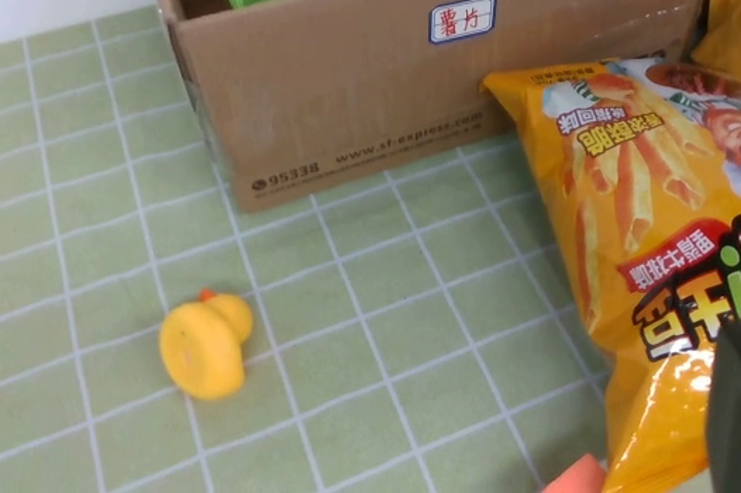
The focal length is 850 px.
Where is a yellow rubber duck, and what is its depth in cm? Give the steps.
Location: (204, 331)
Endpoints: (195, 396), (212, 292)
Span in pixels = sqrt((212 - 195)^2 + (396 - 292)^2) = 105 px
True span ≈ 5.2 cm
Distance from the camera = focal length * true span / span in pixels = 850 * 5.2 / 105 = 42.1 cm
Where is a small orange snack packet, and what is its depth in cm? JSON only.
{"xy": [690, 224], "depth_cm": 39.6}
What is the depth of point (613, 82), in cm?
46.1
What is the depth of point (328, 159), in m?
0.496
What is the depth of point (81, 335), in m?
0.460
